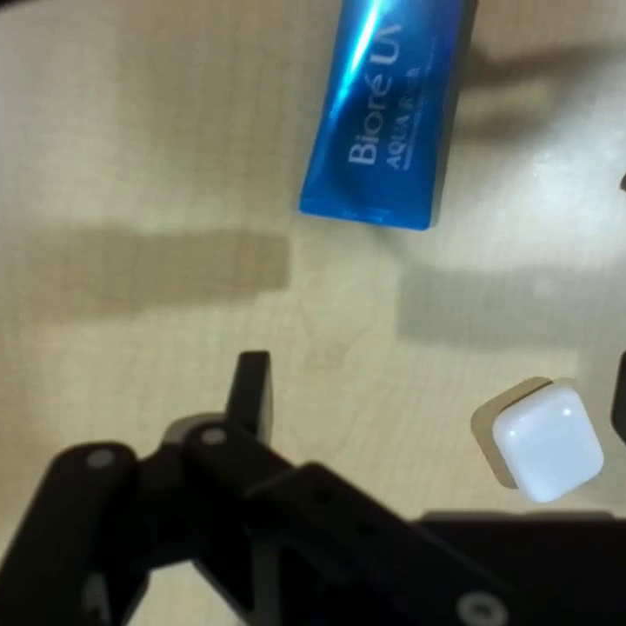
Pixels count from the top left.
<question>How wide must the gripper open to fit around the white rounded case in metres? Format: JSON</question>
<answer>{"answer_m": 0.04}</answer>
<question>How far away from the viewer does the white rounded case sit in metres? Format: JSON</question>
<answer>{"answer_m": 0.30}</answer>
